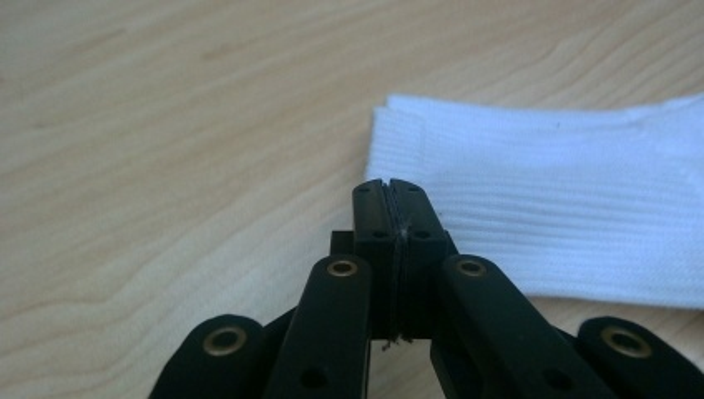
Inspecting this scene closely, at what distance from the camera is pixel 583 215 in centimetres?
9.8

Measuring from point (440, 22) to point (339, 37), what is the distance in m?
0.053

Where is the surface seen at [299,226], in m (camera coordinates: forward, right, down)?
(0.141, -0.020, 0.011)

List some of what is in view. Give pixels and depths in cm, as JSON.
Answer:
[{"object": "ribbed cuff", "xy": [532, 206], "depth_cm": 10.0}]

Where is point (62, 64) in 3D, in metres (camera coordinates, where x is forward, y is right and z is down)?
(0.205, -0.166, -0.078)

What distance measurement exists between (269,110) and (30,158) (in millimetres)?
119

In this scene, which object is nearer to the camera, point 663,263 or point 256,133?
point 663,263

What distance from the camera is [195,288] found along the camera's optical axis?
134 millimetres

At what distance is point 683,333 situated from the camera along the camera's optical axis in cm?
10.5

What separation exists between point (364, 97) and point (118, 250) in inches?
4.86

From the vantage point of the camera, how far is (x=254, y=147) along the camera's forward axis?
0.161 meters

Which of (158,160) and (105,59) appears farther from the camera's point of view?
(105,59)

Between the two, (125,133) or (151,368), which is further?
(125,133)

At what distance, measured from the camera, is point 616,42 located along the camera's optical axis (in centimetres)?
16.6

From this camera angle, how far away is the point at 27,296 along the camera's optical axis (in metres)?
0.140

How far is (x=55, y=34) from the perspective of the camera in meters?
0.219

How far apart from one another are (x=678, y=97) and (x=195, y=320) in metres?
0.211

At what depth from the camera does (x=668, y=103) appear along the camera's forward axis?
14.6 centimetres
